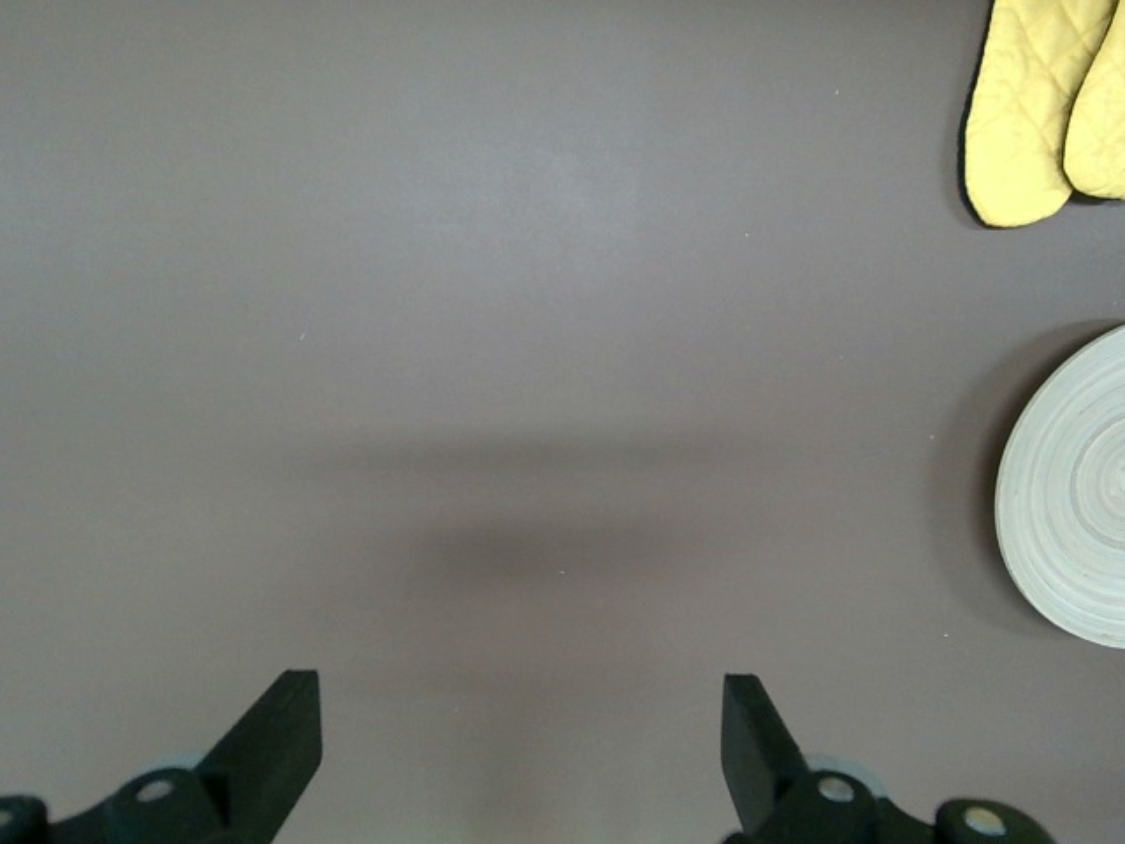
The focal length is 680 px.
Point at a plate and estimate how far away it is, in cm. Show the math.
Pixel: (1073, 493)
Edges: (1059, 366), (1059, 626)
Apparent span = 626 - 366 = 260 px
Real span ≈ 22.9 cm
Distance from the camera = focal length · real span / apparent span = 680 · 22.9 / 260 = 59.9 cm
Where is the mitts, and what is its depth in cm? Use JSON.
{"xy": [1037, 106], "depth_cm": 53.4}
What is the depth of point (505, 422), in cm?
56.8
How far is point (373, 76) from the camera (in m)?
0.521
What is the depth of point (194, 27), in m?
0.510
